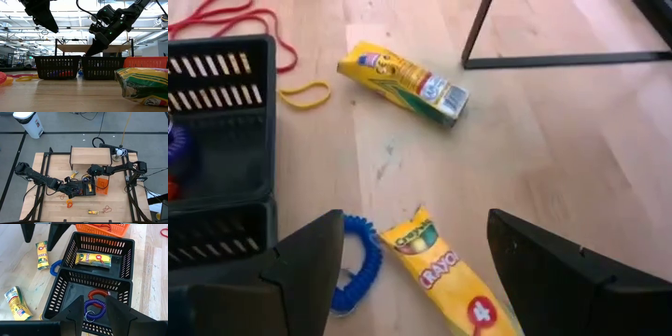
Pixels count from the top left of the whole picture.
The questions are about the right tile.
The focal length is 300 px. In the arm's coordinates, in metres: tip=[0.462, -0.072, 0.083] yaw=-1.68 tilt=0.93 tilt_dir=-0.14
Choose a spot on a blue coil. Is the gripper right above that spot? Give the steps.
Blue coil: at (356, 261)
Where the gripper would land: (401, 261)
Error right in the image ≈ -0.025 m
Error up in the image ≈ 0.005 m
Image right, in the arm's axes = (cos(yaw), sin(yaw)) = (cos(-1.68), sin(-1.68)) = (-0.109, -0.994)
Image up, in the arm's axes = (-sin(yaw), cos(yaw)) = (0.994, -0.109)
Move = error right × image right + error up × image up = -0.025 × (-0.109, -0.994) + 0.005 × (0.994, -0.109) = (0.008, 0.024) m
New position = tip + move = (0.462, -0.072) + (0.008, 0.024) = (0.470, -0.048) m
Length of the move = √(0.008² + 0.024²) = 0.025 m
Lined up (within 0.02 m)? 0.025 ≥ 0.02, so no
